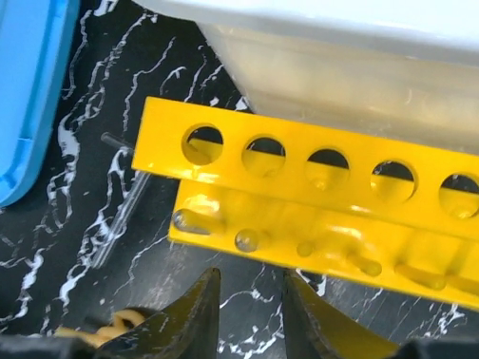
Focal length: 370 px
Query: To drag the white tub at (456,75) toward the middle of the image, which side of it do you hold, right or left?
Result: Left.
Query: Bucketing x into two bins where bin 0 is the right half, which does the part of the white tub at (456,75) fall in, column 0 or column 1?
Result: Column 0.
